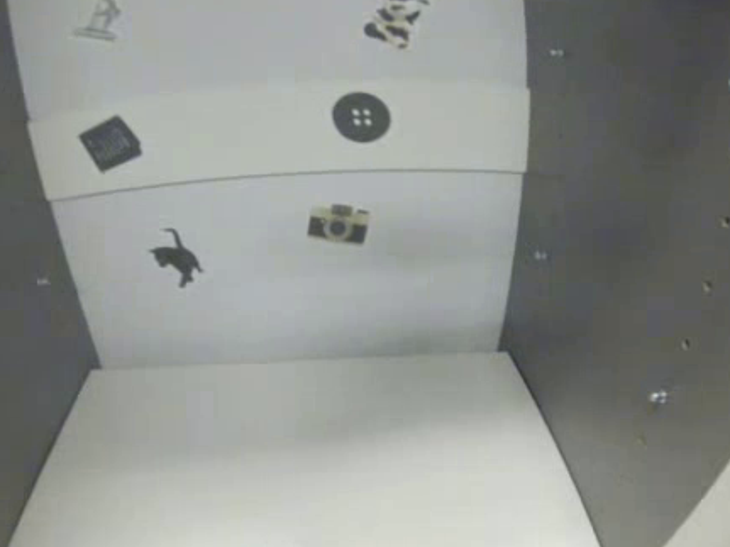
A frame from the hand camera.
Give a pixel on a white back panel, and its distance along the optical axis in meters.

x=268, y=278, 0.418 m

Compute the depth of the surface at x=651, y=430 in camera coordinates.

Roughly 0.224 m.

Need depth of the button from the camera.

Somewhere near 0.375 m.

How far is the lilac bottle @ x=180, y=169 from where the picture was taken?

I can't see the lilac bottle here.

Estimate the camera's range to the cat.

About 0.404 m from the camera.

